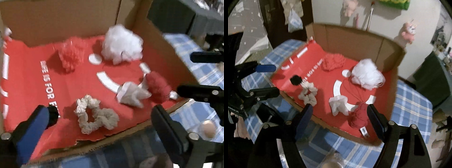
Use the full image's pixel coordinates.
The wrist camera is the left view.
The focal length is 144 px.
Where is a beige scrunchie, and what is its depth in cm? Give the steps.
Location: (96, 117)
Endpoints: (77, 116), (112, 109)
Apparent span = sqrt((112 - 77)^2 + (116 - 109)^2) = 36 px
Real span ≈ 5.9 cm
Distance from the camera = focal length * real span / apparent span = 144 * 5.9 / 36 = 23.6 cm
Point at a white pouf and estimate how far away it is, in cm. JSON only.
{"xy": [121, 44], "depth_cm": 31.1}
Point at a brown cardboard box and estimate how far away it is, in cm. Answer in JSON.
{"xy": [61, 15], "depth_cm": 30.4}
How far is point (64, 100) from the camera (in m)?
0.258
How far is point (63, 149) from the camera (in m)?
0.187
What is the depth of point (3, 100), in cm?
18.9
